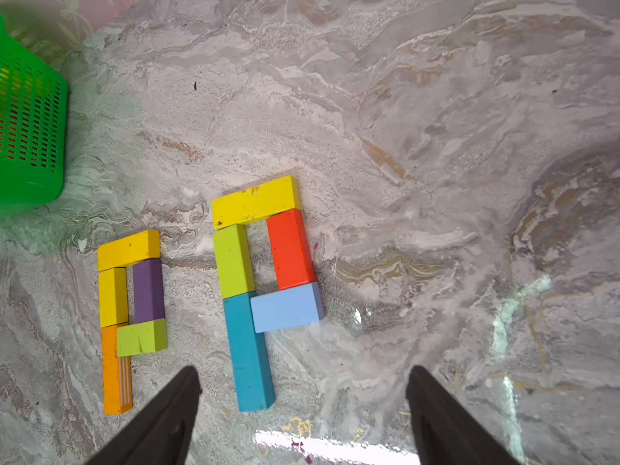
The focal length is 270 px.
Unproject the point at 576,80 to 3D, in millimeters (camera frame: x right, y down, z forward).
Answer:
(172, -92, 180)

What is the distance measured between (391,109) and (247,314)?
0.665 ft

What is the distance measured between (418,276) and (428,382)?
12.5 centimetres

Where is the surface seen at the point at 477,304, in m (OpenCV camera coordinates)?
(0.113, 0.046, 0.187)

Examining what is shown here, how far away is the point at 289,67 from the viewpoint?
0.862 feet

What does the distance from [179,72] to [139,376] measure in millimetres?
336

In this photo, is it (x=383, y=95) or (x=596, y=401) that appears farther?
(x=383, y=95)

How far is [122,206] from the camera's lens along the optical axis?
336 mm

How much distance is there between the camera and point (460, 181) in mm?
199

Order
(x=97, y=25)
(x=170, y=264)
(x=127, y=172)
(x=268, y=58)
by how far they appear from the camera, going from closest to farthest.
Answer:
(x=268, y=58)
(x=170, y=264)
(x=127, y=172)
(x=97, y=25)

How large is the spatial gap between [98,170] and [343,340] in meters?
0.389

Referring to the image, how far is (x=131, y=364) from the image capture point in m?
0.300

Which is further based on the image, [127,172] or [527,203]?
[127,172]

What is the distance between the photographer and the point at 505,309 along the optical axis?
0.595 feet

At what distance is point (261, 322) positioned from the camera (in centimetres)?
22.8

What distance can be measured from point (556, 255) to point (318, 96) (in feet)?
0.690

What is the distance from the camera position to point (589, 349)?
0.165 m

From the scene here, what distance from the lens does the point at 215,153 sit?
0.941 feet

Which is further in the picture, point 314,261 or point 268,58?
point 268,58

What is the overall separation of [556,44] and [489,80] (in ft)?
0.137

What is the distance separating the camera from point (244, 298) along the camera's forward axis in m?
0.238

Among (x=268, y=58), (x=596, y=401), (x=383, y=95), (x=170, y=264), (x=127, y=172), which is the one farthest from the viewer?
(x=127, y=172)

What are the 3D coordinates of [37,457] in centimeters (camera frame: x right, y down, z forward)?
(-36.6, 28.1, 34.7)
